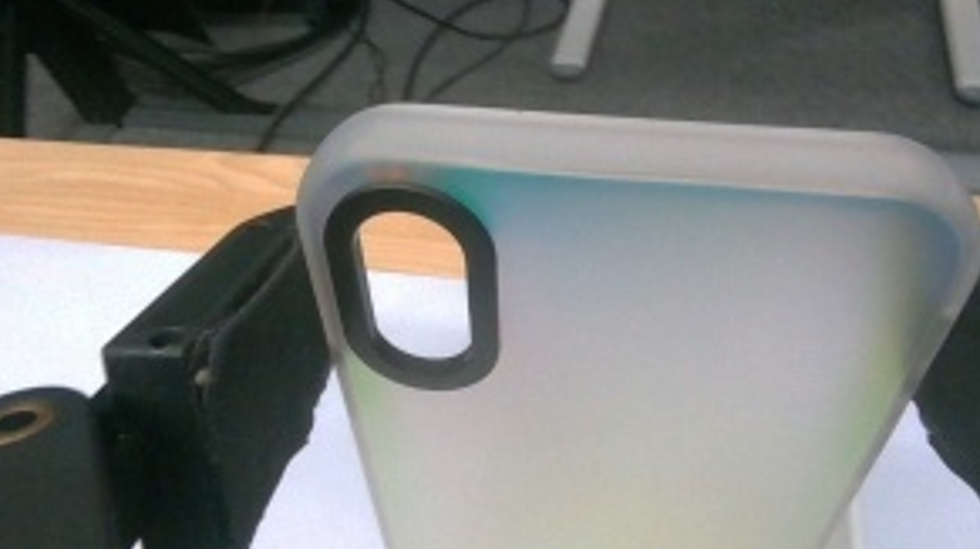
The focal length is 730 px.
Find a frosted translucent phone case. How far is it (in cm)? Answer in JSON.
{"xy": [617, 463], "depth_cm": 9.0}
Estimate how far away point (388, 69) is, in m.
1.57
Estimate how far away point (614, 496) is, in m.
0.10
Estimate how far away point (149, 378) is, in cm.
6.4
